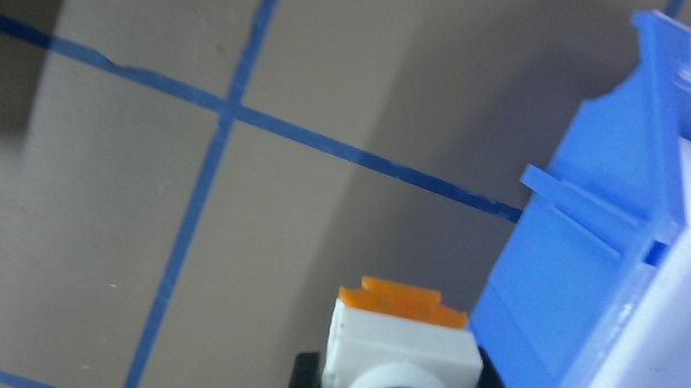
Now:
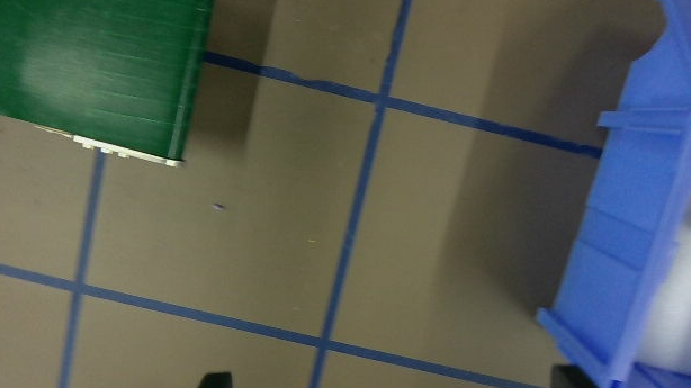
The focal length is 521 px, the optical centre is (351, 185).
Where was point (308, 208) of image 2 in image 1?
[112, 240]
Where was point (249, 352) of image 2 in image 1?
out of view
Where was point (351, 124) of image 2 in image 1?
[181, 133]
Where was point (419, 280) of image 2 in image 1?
[257, 351]
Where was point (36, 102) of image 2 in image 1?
out of view
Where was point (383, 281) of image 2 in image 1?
[208, 347]
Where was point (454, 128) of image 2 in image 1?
[326, 159]
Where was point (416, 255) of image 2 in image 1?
[257, 320]
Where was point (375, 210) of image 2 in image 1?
[205, 255]
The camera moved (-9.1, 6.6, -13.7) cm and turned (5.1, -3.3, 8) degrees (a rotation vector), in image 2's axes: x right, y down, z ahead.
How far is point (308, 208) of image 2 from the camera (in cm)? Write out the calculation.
In image 1: (112, 240)
Lens distortion: small
Without the rotation = (112, 240) rotated by (-5.1, 3.3, -8) degrees = (157, 316)
Shift in x = 157 - 308 = -151 px
Pixels from centre = 157 - 351 = -194 px
Depth = (focal length · move right - pixels from centre · move ahead) / shift = (521 · (-9.1) - (-194) · (-13.7)) / (-151) = (-4741.1 - 2657.8) / (-151) = -7398.9 / (-151) = 49.0 cm
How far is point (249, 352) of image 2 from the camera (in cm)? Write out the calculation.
In image 1: out of view, so can't triangulate
Depth ≈ 50.7 cm
